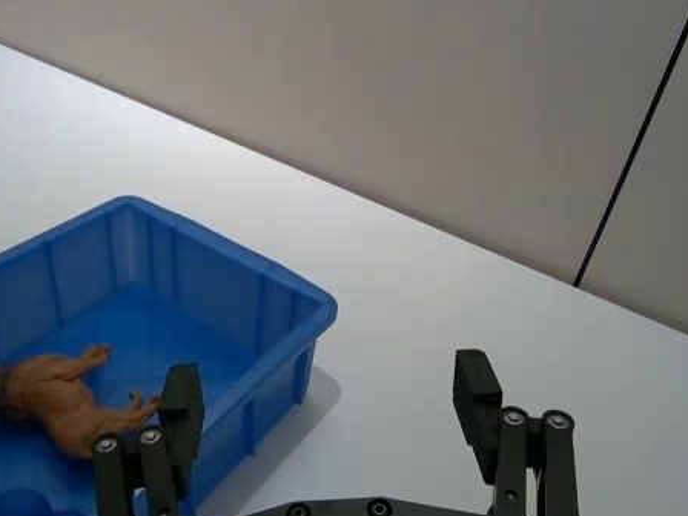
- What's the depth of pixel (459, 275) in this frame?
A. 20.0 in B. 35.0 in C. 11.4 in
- A.
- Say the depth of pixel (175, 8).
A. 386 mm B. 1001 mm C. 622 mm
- C.
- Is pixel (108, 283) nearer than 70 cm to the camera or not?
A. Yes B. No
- A.
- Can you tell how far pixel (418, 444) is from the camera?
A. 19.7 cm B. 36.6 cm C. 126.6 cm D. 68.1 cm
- B.
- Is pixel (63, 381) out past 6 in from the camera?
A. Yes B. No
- A.
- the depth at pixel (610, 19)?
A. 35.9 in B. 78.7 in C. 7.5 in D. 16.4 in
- D.
